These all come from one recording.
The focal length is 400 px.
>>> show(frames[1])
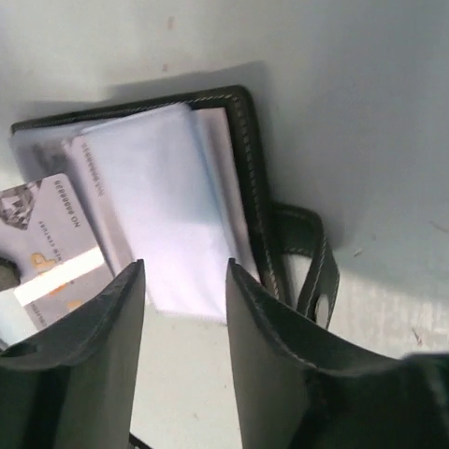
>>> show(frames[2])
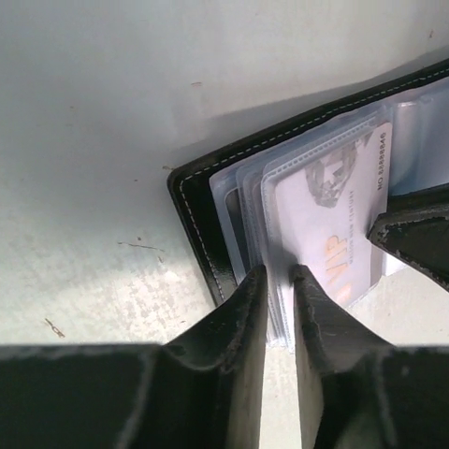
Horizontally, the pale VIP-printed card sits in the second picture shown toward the right.
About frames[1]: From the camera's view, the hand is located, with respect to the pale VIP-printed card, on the right.
